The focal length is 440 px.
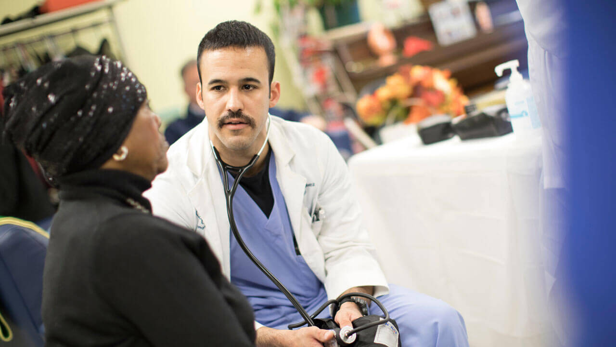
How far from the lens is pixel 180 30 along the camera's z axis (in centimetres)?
400

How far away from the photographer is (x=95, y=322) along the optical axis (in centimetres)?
63

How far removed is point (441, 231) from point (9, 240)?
137 cm

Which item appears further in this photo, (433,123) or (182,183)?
(433,123)

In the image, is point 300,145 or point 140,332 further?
point 300,145

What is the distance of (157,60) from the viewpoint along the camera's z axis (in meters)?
3.95

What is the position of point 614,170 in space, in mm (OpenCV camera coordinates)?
(601, -6, 869)

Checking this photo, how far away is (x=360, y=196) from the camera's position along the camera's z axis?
72.2 inches

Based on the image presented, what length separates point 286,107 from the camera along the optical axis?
4.50m

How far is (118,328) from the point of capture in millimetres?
639

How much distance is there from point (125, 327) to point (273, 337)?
51 centimetres

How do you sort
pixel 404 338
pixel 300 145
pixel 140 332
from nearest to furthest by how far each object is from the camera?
1. pixel 140 332
2. pixel 404 338
3. pixel 300 145

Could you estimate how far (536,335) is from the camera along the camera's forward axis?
1333 mm

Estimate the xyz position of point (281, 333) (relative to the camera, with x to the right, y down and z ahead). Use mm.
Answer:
(-64, 385, 1069)

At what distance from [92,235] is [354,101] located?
319cm

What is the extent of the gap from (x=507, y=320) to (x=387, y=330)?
594mm

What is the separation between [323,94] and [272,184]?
2778 millimetres

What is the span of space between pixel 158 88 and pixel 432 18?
2.56 metres

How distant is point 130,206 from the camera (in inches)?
28.2

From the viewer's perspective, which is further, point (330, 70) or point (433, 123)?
point (330, 70)

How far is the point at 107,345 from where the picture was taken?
2.11 feet

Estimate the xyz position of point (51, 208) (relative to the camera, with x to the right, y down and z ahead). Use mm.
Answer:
(-1322, 180, 2285)

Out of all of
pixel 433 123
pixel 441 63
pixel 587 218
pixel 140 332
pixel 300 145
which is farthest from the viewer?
pixel 441 63
